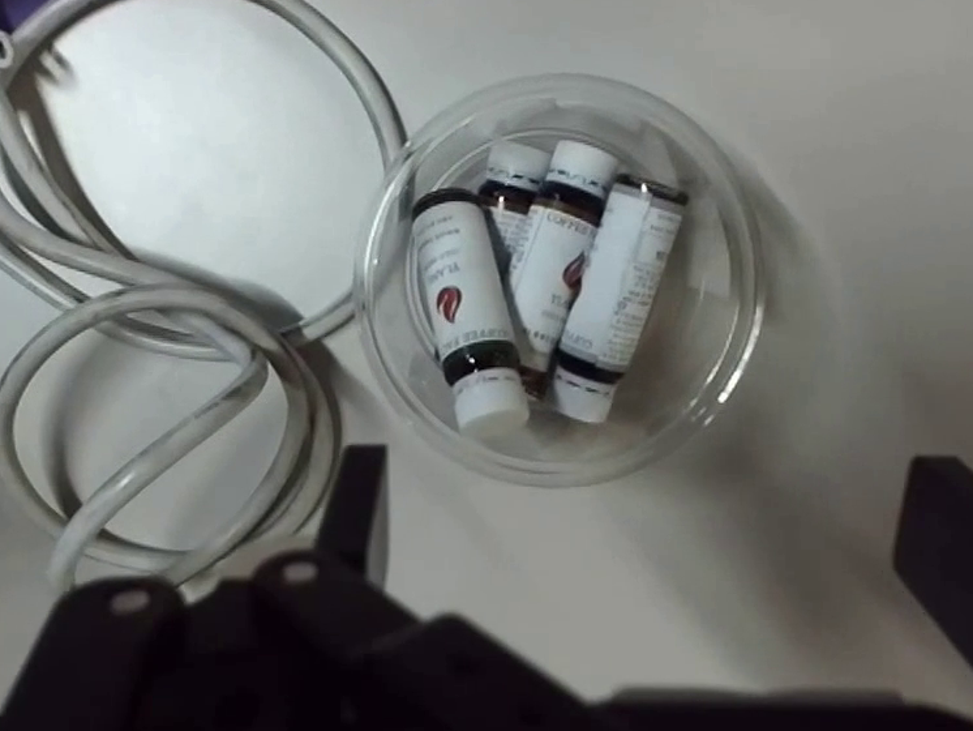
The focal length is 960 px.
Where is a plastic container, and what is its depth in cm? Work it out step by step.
Location: (549, 108)
Endpoints: (547, 76), (569, 486)
Size in pixels = √((569 − 547)² + (486 − 76)²) = 411 px
Real size ≈ 14.5 cm
Distance = focal length × real size / size in pixels = 960 × 14.5 / 411 = 33.9 cm
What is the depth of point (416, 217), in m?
0.31
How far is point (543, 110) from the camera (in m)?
0.34
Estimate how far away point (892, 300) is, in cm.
34.6
